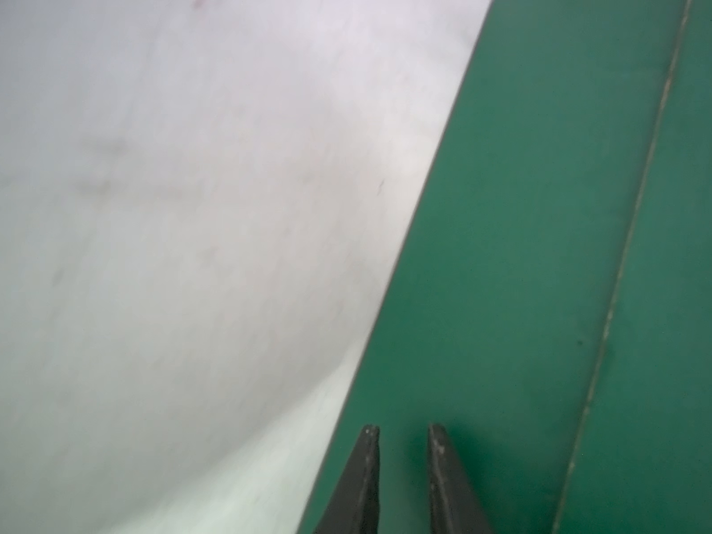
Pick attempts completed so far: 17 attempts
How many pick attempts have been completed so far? 17 pick attempts have been completed so far.
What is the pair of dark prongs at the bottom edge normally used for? Gripping and picking up objects
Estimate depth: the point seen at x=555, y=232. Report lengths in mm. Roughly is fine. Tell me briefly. Close to 82 mm.
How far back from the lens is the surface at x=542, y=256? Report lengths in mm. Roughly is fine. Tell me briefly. 83 mm from the camera.
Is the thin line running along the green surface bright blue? No, the thin line on the green surface is a pale tan colour.
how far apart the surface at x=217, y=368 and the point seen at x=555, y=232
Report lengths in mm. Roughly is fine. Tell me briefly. approx 102 mm
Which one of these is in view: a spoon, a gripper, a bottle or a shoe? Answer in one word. Gripper
